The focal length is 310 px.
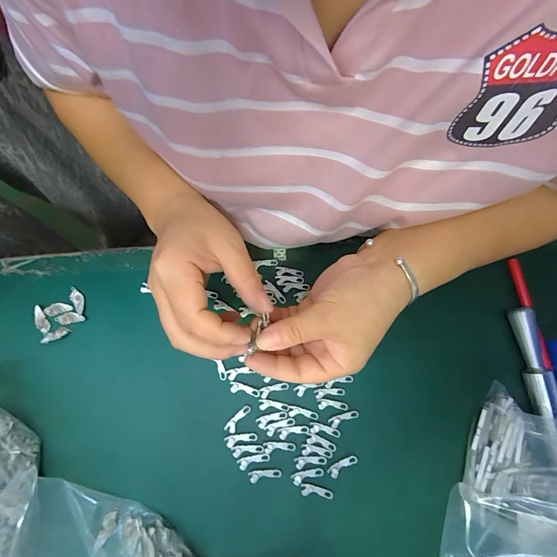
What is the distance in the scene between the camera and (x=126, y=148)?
256 millimetres

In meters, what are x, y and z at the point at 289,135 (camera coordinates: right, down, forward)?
(0.008, -0.097, 0.210)

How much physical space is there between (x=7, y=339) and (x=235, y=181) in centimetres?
26.9

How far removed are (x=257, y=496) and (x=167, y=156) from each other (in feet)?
0.965

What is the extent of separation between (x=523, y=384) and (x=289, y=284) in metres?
0.244

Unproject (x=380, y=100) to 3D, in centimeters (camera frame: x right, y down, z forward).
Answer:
(6.0, -10.4, 18.1)

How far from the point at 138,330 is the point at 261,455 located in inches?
6.43

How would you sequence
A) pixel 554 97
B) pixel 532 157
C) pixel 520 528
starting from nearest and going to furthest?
pixel 554 97
pixel 532 157
pixel 520 528

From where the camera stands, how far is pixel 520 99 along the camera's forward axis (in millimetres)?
154

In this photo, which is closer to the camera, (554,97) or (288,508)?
(554,97)

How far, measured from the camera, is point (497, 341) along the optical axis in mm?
315

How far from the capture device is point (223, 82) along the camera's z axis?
0.594ft

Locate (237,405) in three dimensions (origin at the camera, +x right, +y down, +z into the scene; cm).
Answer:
(-3.8, 11.8, 28.7)

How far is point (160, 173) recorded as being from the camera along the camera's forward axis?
0.250m

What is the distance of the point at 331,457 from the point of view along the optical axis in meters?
0.280

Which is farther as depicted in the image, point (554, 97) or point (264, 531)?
point (264, 531)

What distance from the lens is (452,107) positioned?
158mm

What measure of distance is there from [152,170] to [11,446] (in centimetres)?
25.5

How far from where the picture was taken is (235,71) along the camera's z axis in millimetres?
177

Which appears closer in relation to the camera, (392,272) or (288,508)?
(392,272)

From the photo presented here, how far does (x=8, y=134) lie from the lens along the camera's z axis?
0.399 m

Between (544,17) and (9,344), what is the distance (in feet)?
1.427

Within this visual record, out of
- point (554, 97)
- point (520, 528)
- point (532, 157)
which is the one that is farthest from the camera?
point (520, 528)
